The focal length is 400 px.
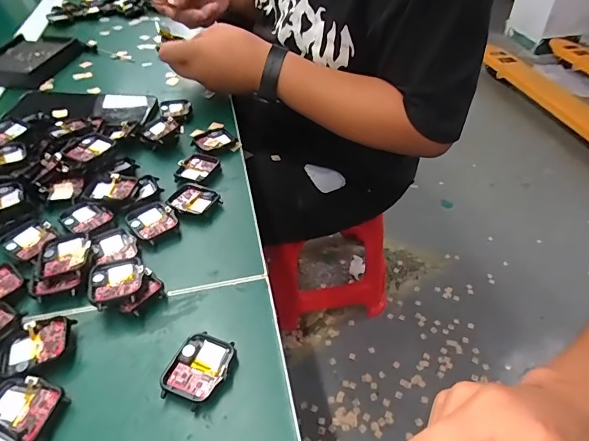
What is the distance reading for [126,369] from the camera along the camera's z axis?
28.7cm

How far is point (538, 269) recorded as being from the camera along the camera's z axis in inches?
49.84

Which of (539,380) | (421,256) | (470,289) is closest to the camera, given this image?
(539,380)

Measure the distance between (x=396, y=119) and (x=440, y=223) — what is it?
1152mm

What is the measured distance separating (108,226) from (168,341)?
0.136 meters

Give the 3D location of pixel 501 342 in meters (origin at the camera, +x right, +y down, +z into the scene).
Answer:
(0.583, 0.344, 1.069)

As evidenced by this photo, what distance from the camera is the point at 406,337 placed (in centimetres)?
110.4

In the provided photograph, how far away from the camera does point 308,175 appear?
27.87 inches

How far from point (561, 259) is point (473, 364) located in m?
0.586

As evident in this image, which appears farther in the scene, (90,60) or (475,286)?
(475,286)

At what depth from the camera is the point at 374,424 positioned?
92.9 centimetres

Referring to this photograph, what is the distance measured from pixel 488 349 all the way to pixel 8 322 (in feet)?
3.592

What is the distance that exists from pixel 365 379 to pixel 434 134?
74.4cm

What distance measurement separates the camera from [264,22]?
68.0 cm

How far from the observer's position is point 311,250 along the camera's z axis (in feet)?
4.451

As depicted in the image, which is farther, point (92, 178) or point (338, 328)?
point (338, 328)

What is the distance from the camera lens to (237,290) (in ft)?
1.077

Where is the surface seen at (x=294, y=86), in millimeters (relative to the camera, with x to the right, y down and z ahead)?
(2, -168, 501)

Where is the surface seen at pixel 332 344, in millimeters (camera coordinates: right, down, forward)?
(109, 341, 1089)

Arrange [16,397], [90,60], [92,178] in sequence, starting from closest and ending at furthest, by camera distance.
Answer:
1. [16,397]
2. [92,178]
3. [90,60]

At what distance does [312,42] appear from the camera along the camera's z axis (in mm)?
533

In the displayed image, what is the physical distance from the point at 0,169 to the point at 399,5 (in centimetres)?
41.4

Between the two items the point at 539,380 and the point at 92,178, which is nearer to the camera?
the point at 539,380
